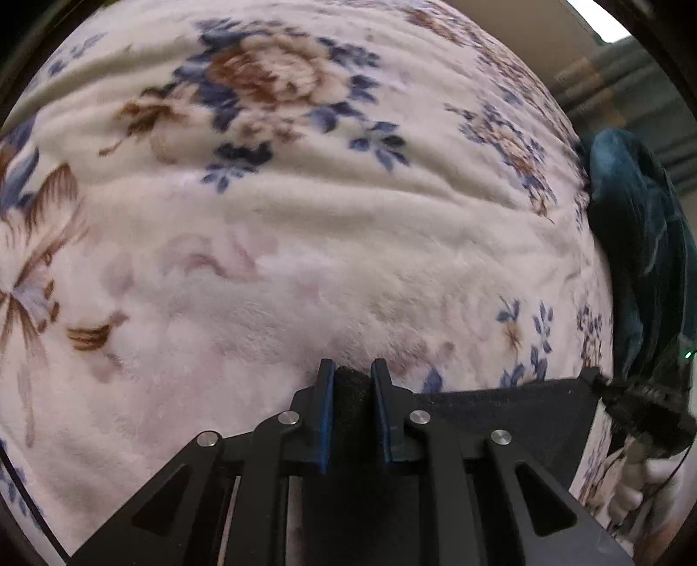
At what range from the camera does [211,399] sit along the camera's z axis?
10.0 cm

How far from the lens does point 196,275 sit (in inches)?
4.24

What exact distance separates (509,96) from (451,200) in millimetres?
393

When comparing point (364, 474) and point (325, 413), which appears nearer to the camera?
point (325, 413)

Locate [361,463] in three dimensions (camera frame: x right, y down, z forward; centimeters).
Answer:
(0.6, 7.8, 10.6)

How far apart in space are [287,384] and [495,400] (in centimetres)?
13.6

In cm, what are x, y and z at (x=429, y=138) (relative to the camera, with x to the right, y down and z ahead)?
(6.4, -12.7, 18.0)

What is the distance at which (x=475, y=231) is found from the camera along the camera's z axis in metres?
0.193

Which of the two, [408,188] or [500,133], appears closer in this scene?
[408,188]

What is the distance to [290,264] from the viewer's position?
0.127 metres

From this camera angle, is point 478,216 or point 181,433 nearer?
point 181,433

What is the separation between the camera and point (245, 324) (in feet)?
0.374

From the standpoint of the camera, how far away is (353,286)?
0.453 feet

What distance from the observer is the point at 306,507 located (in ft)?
0.324

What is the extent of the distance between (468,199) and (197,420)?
23.9 cm

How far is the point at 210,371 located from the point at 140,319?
42mm

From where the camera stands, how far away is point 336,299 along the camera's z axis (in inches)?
5.21

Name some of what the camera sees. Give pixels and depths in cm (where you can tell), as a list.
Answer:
- floral blanket [305,244]: 13.3 cm
- dark teal garment [632,227]
- black sock [501,414]: 14.8 cm
